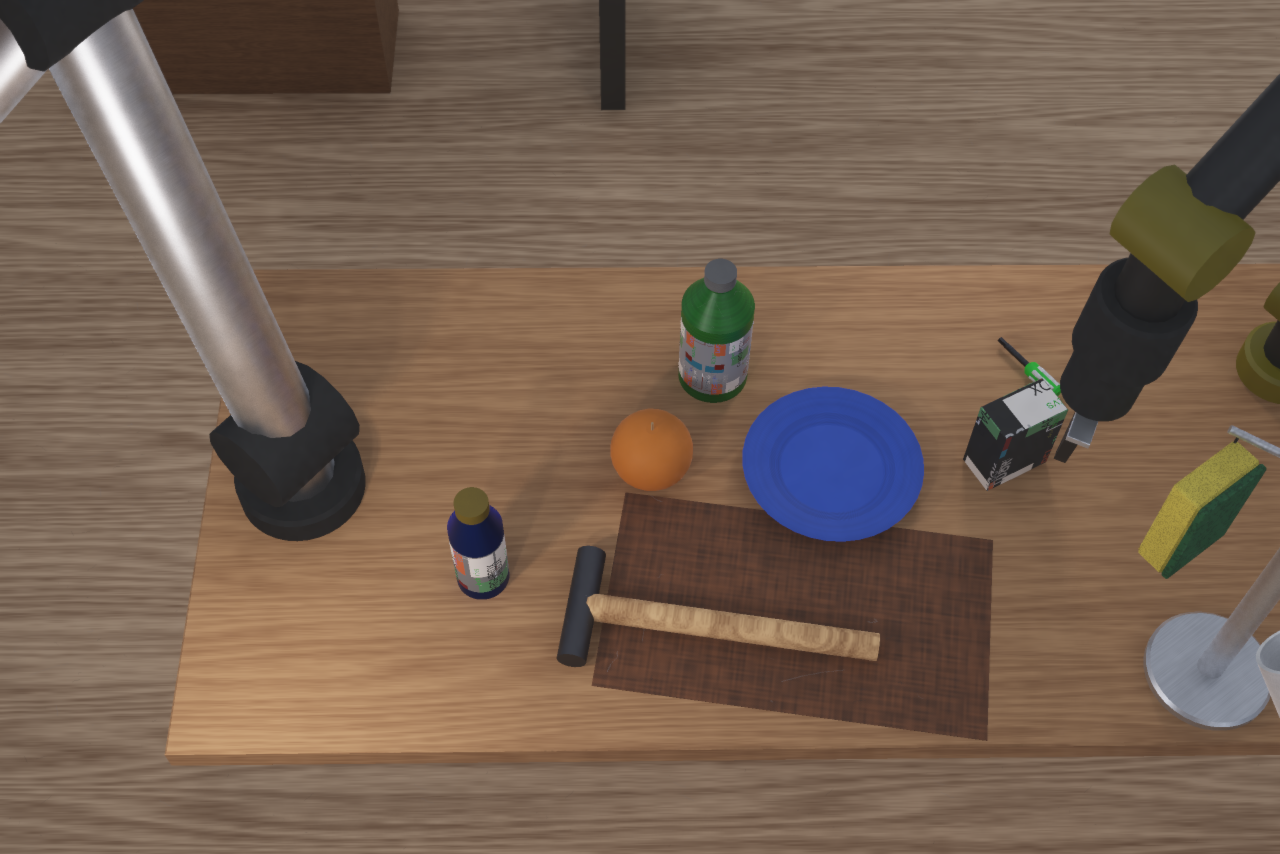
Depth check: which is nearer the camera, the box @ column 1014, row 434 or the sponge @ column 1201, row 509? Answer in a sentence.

Of the box @ column 1014, row 434 and the sponge @ column 1201, row 509, the shallower in depth is the sponge.

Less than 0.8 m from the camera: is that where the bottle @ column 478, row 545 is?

Nope.

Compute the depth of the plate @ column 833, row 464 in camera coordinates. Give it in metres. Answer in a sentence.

From where the picture was taken, the plate @ column 833, row 464 is about 1.53 m away.

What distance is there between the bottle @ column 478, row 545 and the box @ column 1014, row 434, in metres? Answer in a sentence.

The bottle @ column 478, row 545 and the box @ column 1014, row 434 are 0.50 m apart.

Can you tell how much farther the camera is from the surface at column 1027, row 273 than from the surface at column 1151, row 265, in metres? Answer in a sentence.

Subtracting the depth of the surface at column 1151, row 265 from that of the surface at column 1027, row 273 gives 0.61 m.

